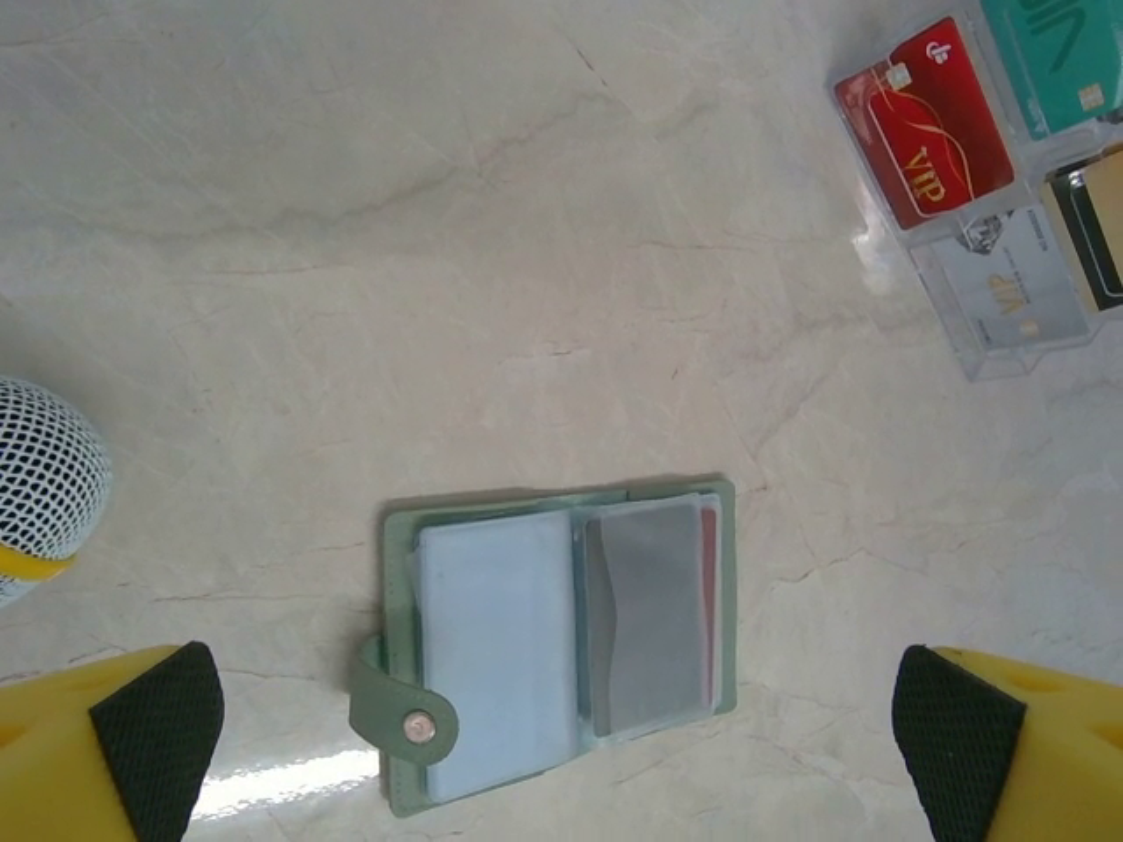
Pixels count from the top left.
**Question:** Two boxes are each made to snugly fit one item, the red card at pixel (918, 113) or the card holder at pixel (699, 688). Which box is made for the card holder at pixel (699, 688), the smaller box or the bigger box?
**Answer:** The bigger box

**Question:** Which would use up less space in a suitcase: the red card at pixel (918, 113) or the card holder at pixel (699, 688)?
**Answer:** The red card

**Question:** Is the claim 'the red card at pixel (918, 113) is not on the right side of the photo' correct?
**Answer:** No

**Question:** Cutting the print down the middle and keeping only the left piece, would you still have most of the red card at pixel (918, 113)?
**Answer:** No

